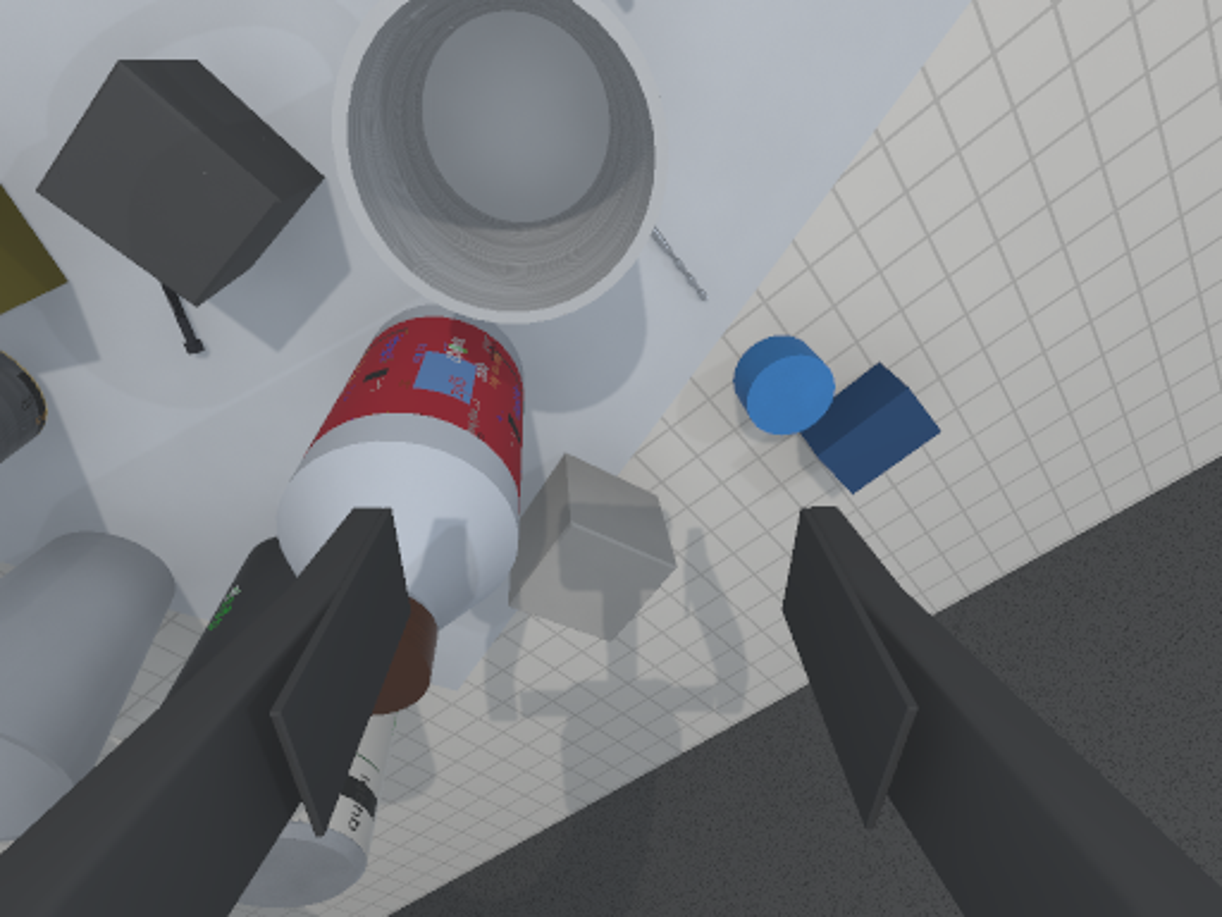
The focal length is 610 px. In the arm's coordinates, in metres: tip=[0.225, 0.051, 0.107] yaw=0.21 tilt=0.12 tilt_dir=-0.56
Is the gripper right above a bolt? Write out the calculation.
Bolt: pixel (184, 323)
Spot straight below the gripper: (563, 281)
Error right in the image ~ -0.150 m
Error up in the image ~ -0.013 m
Image right, in the arm's axes = (cos(yaw), sin(yaw)) = (cos(0.21), sin(0.21)) = (0.978, 0.208)
Image up, in the arm's axes = (-sin(yaw), cos(yaw)) = (-0.208, 0.978)
Move = error right * image right + error up * image up = -0.150 * (0.978, 0.208) + (-0.013) * (-0.208, 0.978) = (-0.144, -0.044) m
New position = tip + move = (0.225, 0.051) + (-0.144, -0.044) = (0.081, 0.007) m
Length of the move = sqrt((-0.144)**2 + (-0.044)**2) = 0.151 m
Lined up (within 0.02 m)? 0.151 >= 0.02, so no
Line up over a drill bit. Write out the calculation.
Drill bit: pixel (679, 263)
Spot straight below the gripper: (563, 281)
Error right in the image ~ 0.048 m
Error up in the image ~ 0.007 m
Image right, in the arm's axes = (cos(yaw), sin(yaw)) = (cos(0.21), sin(0.21)) = (0.978, 0.208)
Image up, in the arm's axes = (-sin(yaw), cos(yaw)) = (-0.208, 0.978)
Move = error right * image right + error up * image up = 0.048 * (0.978, 0.208) + 0.007 * (-0.208, 0.978) = (0.045, 0.017) m
New position = tip + move = (0.225, 0.051) + (0.045, 0.017) = (0.270, 0.068) m
Length of the move = sqrt(0.045**2 + 0.017**2) = 0.048 m
Lined up to begin with (within 0.02 m)? 0.048 >= 0.02, so no
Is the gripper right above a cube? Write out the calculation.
Cube: pixel (590, 550)
Spot straight below the gripper: (563, 281)
Error right in the image ~ 0.008 m
Error up in the image ~ -0.099 m
Image right, in the arm's axes = (cos(yaw), sin(yaw)) = (cos(0.21), sin(0.21)) = (0.978, 0.208)
Image up, in the arm's axes = (-sin(yaw), cos(yaw)) = (-0.208, 0.978)
Move = error right * image right + error up * image up = 0.008 * (0.978, 0.208) + (-0.099) * (-0.208, 0.978) = (0.028, -0.095) m
New position = tip + move = (0.225, 0.051) + (0.028, -0.095) = (0.253, -0.044) m
Length of the move = sqrt(0.028**2 + (-0.095)**2) = 0.099 m
Lined up (within 0.02 m)? 0.099 >= 0.02, so no
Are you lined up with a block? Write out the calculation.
Block: pixel (869, 428)
Spot straight below the gripper: (563, 281)
Error right in the image ~ 0.135 m
Error up in the image ~ -0.061 m
Image right, in the arm's axes = (cos(yaw), sin(yaw)) = (cos(0.21), sin(0.21)) = (0.978, 0.208)
Image up, in the arm's axes = (-sin(yaw), cos(yaw)) = (-0.208, 0.978)
Move = error right * image right + error up * image up = 0.135 * (0.978, 0.208) + (-0.061) * (-0.208, 0.978) = (0.145, -0.032) m
New position = tip + move = (0.225, 0.051) + (0.145, -0.032) = (0.370, 0.019) m
Length of the move = sqrt(0.145**2 + (-0.032)**2) = 0.148 m
Lined up (within 0.02 m)? 0.148 >= 0.02, so no
